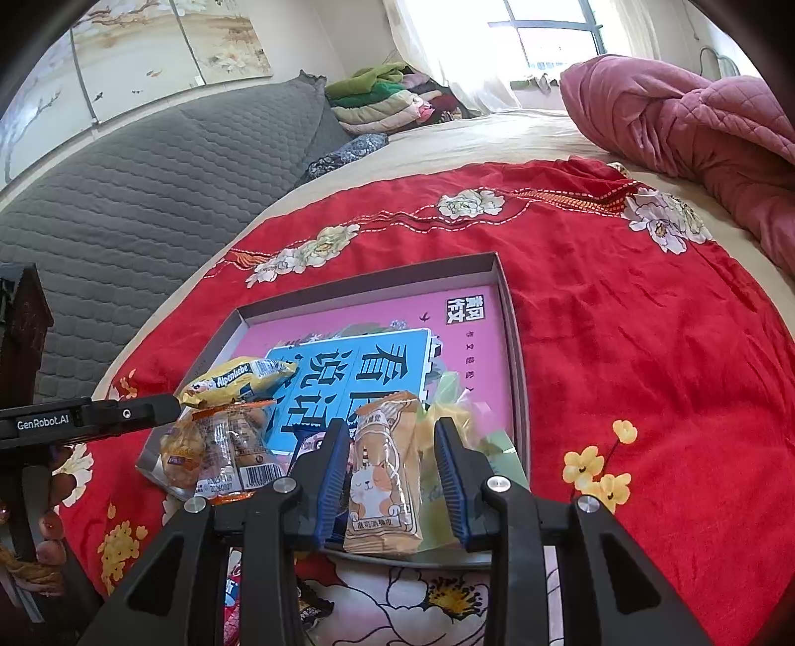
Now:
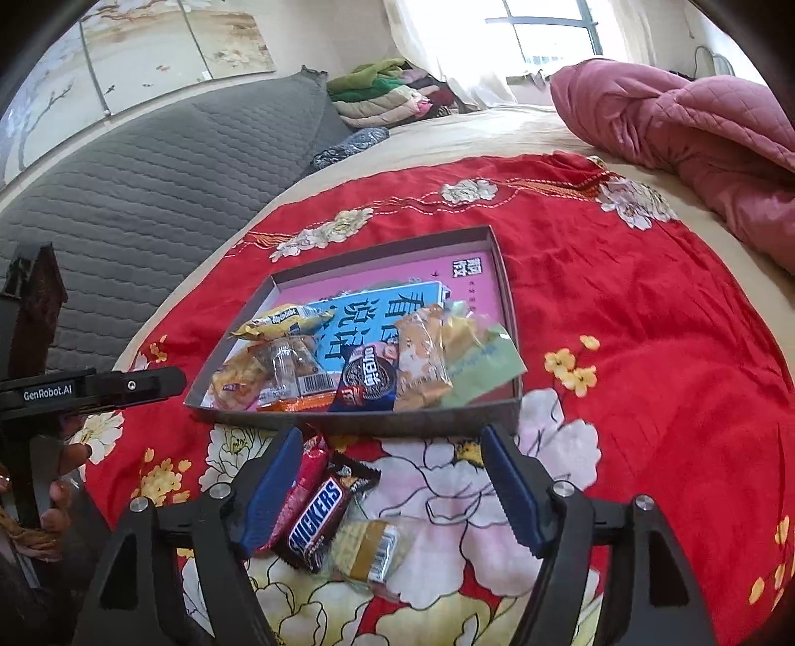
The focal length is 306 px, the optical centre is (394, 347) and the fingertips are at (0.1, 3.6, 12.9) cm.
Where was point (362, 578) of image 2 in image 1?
out of view
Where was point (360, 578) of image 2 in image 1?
out of view
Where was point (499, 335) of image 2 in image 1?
[500, 450]
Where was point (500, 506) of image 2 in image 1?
out of view
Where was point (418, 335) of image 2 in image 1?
[379, 449]
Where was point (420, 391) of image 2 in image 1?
[377, 534]
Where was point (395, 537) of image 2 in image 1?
out of view
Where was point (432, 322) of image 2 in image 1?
[405, 419]
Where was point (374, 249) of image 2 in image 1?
[354, 280]
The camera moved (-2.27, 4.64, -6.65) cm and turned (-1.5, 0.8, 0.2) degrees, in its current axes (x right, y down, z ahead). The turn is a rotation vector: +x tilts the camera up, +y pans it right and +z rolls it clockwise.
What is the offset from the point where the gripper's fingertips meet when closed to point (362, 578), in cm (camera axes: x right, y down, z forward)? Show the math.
Same point in image 1: out of view, so can't triangulate
Depth by eye ≈ 12.1 cm
Right of the camera ≈ -1.6 cm
Down from the camera ≈ 11.6 cm
From the fingertips = (right, down, depth) − fingertips = (-1.6, 11.6, 12.1) − (0.1, 3.6, 12.9) = (-1.7, 8.0, -0.8) cm
Would closing now pinch that exact spot? no
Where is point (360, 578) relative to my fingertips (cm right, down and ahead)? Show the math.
Same point in image 1: out of view, so can't triangulate
Depth by eye ≈ 12.1 cm
Right of the camera ≈ -1.7 cm
Down from the camera ≈ 11.6 cm
From the fingertips = (right, down, depth) − fingertips = (-1.7, 11.6, 12.1) − (0.1, 3.6, 12.9) = (-1.8, 8.0, -0.8) cm
Would closing now pinch that exact spot? no
